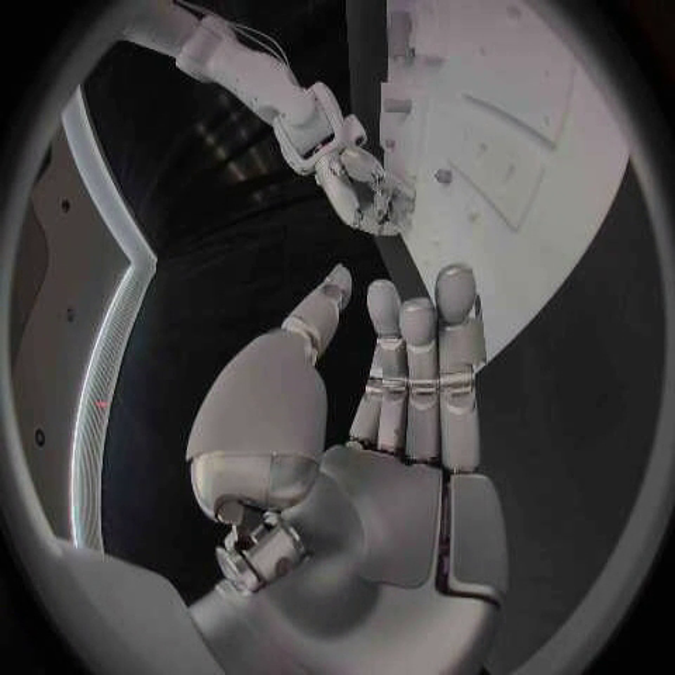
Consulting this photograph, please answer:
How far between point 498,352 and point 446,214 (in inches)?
5.99

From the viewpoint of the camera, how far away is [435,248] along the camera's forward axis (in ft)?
0.843

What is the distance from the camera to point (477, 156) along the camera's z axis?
124 mm

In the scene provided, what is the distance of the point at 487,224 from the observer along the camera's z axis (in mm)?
146

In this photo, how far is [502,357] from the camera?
163 millimetres

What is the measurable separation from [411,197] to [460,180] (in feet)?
0.425

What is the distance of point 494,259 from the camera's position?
0.149 m

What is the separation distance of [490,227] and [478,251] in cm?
2.8

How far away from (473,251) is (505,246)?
0.049 metres

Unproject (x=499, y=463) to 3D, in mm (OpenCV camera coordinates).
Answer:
(199, 128, 167)

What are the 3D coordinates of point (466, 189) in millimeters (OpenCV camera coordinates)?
(139, -130, 160)

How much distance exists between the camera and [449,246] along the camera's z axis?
22.1 centimetres

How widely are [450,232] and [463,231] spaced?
26mm

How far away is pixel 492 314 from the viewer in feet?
0.548

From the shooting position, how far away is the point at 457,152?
0.148 metres

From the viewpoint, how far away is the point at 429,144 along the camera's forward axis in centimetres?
19.1

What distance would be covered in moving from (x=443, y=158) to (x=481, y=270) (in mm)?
122

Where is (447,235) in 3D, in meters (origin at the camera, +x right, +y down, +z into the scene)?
(0.143, -0.107, 0.218)
